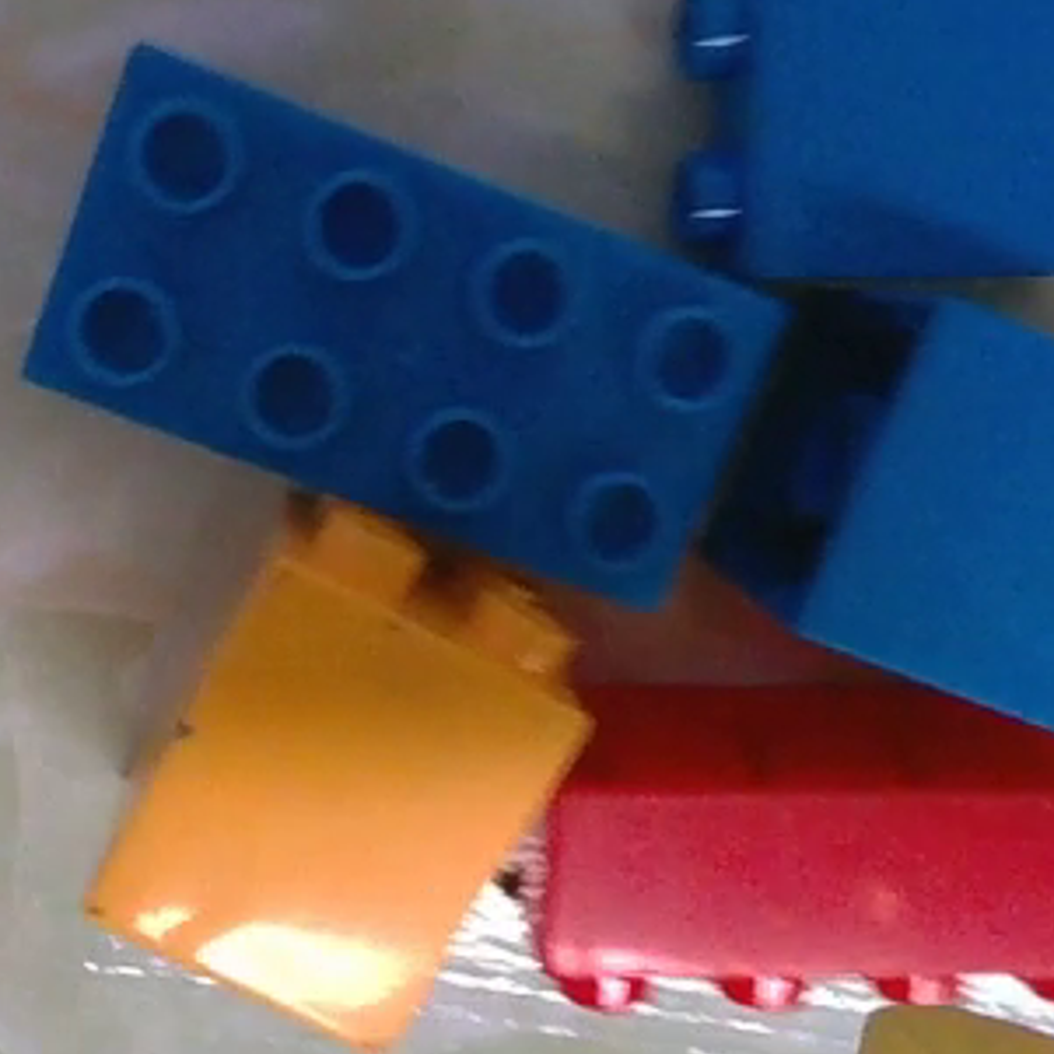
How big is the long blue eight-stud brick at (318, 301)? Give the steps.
Actual span ≈ 6.3 cm
Opposite edges: (78, 208), (722, 457)
Apparent span = √((722 - 78)² + (457 - 208)²) = 690 px
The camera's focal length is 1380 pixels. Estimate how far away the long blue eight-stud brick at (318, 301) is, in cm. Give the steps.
Distance = focal length × actual span / apparent span = 1380 × 6.3 / 690 = 12.6 cm
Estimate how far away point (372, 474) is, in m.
0.127
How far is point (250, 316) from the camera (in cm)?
12.4
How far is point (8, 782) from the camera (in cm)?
15.4
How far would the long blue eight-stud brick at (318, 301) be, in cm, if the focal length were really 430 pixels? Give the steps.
Distance = focal length × actual span / apparent span = 430 × 6.3 / 690 = 3.9 cm
